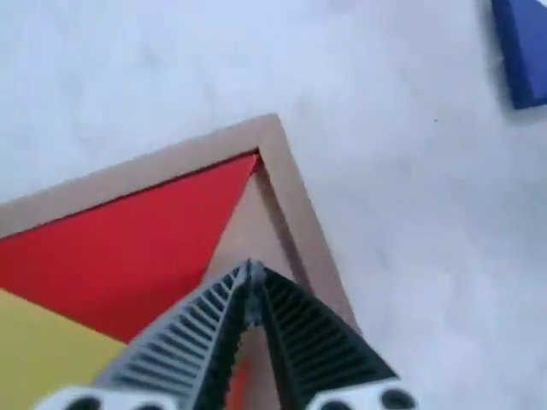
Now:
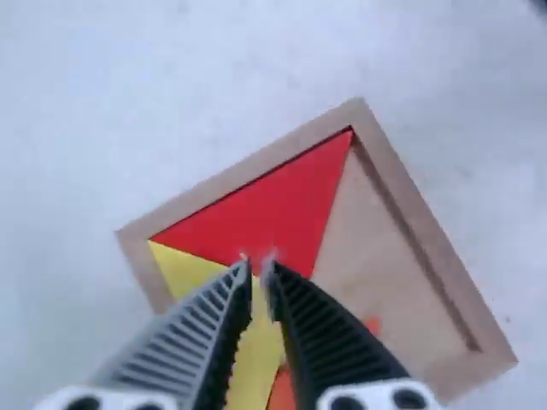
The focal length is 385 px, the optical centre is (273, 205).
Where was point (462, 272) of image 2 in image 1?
hidden
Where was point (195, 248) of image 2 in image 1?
[7, 282]
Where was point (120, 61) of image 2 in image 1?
out of view
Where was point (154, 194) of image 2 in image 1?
out of view
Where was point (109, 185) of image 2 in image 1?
out of view
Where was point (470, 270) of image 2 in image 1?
hidden
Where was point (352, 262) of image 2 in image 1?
hidden
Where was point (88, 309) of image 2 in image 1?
out of view
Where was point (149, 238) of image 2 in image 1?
out of view
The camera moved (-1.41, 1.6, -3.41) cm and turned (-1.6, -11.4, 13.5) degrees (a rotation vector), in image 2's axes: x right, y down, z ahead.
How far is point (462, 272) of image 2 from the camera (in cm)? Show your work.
Match in image 1: hidden, so can't triangulate
Depth by eye ≈ 14.8 cm
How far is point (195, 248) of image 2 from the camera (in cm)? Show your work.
Match in image 1: (7, 282)
Lens distortion: small
Without the rotation = (7, 282) rotated by (1.6, 11.4, -13.5) degrees = (129, 309)
Shift in x = 129 - 195 = -66 px
Pixels from centre = 129 - 273 = -144 px
Depth = (focal length * move right - pixels from centre * move ahead) / shift = (385 * (-1.41) - (-144) * (-3.41)) / (-66) = (-542.85 - 491.04) / (-66) = -1033.89 / (-66) = 15.7 cm
